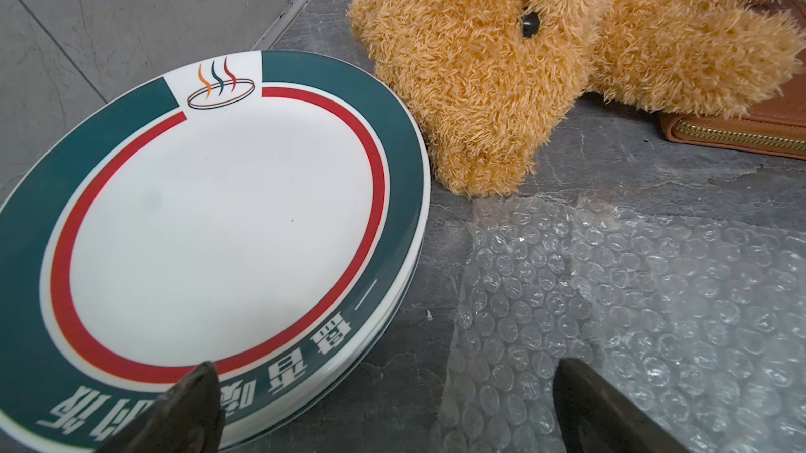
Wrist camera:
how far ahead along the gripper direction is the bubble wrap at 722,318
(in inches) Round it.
2 inches
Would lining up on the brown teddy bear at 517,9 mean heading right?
yes
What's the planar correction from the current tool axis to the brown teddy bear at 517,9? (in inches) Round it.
2 inches right, then 4 inches up
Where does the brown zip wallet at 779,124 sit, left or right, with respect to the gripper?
right
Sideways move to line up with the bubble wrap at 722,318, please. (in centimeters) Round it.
14 centimeters right
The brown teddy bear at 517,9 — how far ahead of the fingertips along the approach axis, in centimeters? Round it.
11 centimeters
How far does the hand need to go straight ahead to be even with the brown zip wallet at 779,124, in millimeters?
112 millimeters
